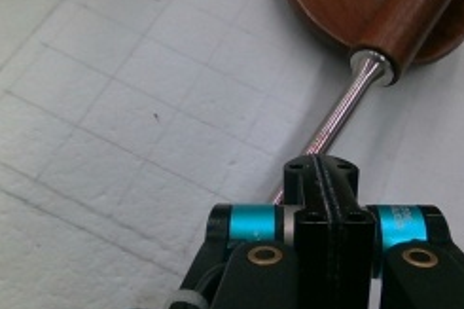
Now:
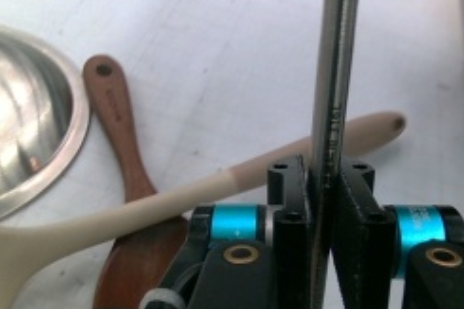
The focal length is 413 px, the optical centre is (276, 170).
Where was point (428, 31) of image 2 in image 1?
out of view
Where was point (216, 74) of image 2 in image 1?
out of view
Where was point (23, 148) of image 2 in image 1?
out of view
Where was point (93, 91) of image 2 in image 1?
out of view
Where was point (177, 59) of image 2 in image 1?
out of view
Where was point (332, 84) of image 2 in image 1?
moved
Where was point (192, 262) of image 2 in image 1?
on the gripper
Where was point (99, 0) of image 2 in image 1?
out of view
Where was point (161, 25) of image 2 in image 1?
out of view
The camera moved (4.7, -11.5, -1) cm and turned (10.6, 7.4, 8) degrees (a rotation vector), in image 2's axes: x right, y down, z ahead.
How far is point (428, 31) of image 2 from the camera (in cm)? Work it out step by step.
In image 1: out of view, so can't triangulate
Estimated depth ≈ 37.0 cm
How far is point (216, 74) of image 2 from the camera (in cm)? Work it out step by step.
In image 1: out of view, so can't triangulate
Estimated depth ≈ 28.1 cm
